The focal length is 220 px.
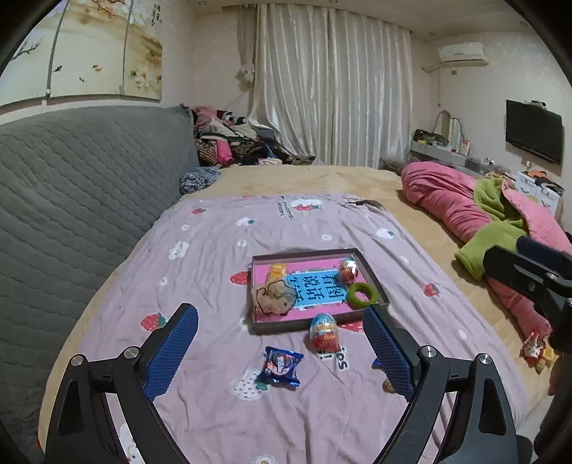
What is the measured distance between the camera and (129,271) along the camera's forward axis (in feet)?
1.810

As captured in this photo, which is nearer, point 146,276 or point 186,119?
point 146,276

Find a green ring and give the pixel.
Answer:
(361, 295)

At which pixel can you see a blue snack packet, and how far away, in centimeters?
[282,366], 33.6 centimeters

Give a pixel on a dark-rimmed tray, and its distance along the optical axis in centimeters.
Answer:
[372, 280], 53.1 centimeters

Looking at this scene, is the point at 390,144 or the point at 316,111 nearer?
the point at 316,111

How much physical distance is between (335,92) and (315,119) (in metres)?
0.461

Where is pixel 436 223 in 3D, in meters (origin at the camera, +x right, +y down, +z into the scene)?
(0.704, -0.096, 0.831)

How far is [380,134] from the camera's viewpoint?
8.413 feet

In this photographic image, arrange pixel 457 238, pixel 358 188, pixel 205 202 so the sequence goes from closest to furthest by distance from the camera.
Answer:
1. pixel 457 238
2. pixel 205 202
3. pixel 358 188

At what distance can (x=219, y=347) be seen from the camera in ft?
1.254

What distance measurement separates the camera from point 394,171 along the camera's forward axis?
1.664m

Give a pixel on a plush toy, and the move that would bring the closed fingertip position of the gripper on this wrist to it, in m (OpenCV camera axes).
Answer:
(273,296), offset (-0.020, 0.078, 0.343)

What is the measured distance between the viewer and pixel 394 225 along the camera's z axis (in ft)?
2.587

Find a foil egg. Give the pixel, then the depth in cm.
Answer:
[348, 269], 52.5 cm

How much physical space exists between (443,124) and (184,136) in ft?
11.900

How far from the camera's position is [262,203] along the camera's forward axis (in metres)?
0.957

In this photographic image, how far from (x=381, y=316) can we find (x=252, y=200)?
3.093 feet

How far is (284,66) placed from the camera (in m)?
2.004

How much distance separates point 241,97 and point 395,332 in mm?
2884

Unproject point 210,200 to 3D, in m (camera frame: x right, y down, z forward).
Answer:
(-0.351, -0.219, 1.027)

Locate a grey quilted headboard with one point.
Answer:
(78, 199)

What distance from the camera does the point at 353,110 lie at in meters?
2.364
